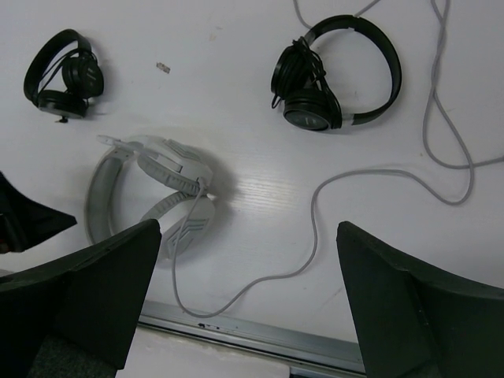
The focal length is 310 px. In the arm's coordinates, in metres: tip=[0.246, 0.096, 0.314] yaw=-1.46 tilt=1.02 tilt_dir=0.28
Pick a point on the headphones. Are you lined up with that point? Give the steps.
Headphones: at (312, 108)
Going straight down, the gripper lands at: (314, 225)
Error right in the picture ≈ 0.007 m
Error up in the picture ≈ 0.148 m
Picture right, in the arm's axes = (cos(yaw), sin(yaw)) = (cos(-1.46), sin(-1.46)) = (0.111, -0.994)
Picture up, in the arm's axes = (-sin(yaw), cos(yaw)) = (0.994, 0.111)
Move = error right × picture right + error up × picture up = 0.007 × (0.111, -0.994) + 0.148 × (0.994, 0.111) = (0.148, 0.009) m
Target = tip + move = (0.246, 0.096) + (0.148, 0.009) = (0.394, 0.105) m
Length of the move = √(0.148² + 0.009²) = 0.148 m
Lined up (within 0.02 m)? 0.148 ≥ 0.02, so no
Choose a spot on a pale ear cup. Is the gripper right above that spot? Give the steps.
Pale ear cup: at (170, 179)
Going straight down, the gripper lands at: (314, 225)
Error right in the picture ≈ -0.169 m
Error up in the picture ≈ 0.059 m
Picture right, in the arm's axes = (cos(yaw), sin(yaw)) = (cos(-1.46), sin(-1.46)) = (0.111, -0.994)
Picture up, in the arm's axes = (-sin(yaw), cos(yaw)) = (0.994, 0.111)
Move = error right × picture right + error up × picture up = -0.169 × (0.111, -0.994) + 0.059 × (0.994, 0.111) = (0.040, 0.175) m
Target = tip + move = (0.246, 0.096) + (0.040, 0.175) = (0.286, 0.271) m
Length of the move = √(0.040² + 0.175²) = 0.180 m
Lined up (within 0.02 m)? 0.180 ≥ 0.02, so no
